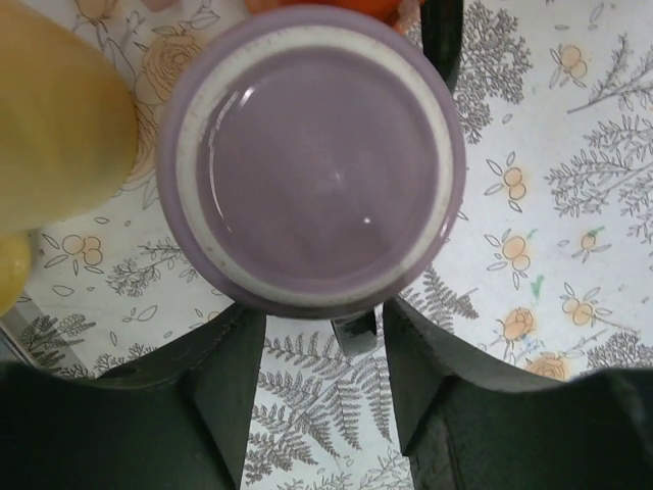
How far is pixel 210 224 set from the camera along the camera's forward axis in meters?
0.099

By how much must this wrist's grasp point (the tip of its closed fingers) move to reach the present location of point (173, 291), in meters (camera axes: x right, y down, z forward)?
(-0.072, 0.001, 0.040)

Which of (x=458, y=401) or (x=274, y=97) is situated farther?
(x=274, y=97)

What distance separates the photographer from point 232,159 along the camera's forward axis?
98 mm

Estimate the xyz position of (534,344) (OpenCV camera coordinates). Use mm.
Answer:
(116, 54, 222)

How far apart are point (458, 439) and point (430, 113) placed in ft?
0.244

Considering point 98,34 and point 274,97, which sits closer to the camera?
point 274,97

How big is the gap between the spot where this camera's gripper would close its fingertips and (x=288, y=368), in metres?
0.073

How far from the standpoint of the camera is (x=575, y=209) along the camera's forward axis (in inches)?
8.12

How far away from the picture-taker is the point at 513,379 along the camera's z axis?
2.73 inches

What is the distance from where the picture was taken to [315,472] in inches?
8.76

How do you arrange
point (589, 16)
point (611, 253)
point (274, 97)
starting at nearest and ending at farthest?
point (274, 97) < point (589, 16) < point (611, 253)

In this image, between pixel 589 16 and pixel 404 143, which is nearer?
pixel 404 143

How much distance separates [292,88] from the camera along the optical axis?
9.6 cm

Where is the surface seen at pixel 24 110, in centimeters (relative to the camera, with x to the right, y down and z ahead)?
(-7.7, -3.5, 10.0)

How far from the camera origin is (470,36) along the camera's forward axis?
180mm

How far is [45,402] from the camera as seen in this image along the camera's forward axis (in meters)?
0.038

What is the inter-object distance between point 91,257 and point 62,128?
8.3 centimetres

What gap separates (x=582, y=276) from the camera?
21.6 cm

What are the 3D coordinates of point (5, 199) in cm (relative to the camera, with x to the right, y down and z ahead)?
(-8.9, -1.4, 10.8)

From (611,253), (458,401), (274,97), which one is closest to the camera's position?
(458,401)

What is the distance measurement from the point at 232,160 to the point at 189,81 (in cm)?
2.0

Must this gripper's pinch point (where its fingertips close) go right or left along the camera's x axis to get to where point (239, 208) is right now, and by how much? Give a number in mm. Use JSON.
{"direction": "left", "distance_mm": 20}

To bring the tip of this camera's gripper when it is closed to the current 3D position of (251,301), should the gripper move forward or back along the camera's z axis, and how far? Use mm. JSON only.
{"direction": "back", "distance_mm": 42}

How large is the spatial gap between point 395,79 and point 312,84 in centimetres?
2.0

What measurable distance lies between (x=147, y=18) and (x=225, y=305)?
0.129 m
